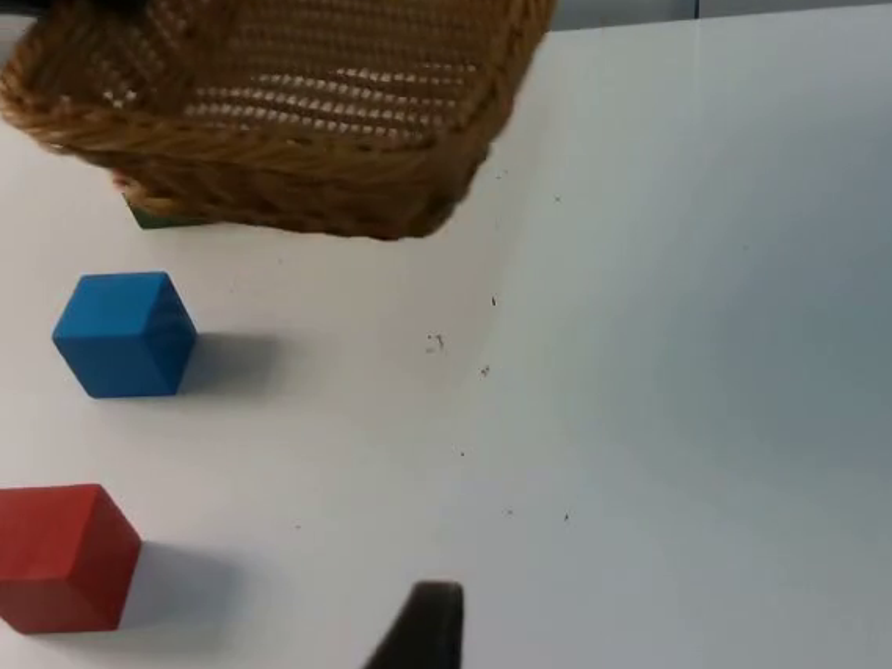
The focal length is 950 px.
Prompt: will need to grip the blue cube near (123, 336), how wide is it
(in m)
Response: Approximately 0.08 m

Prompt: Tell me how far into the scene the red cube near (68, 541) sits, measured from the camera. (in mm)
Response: Approximately 420 mm

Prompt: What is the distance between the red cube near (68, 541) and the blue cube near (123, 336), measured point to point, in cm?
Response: Approximately 13 cm

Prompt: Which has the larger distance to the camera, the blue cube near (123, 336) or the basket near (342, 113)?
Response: The blue cube

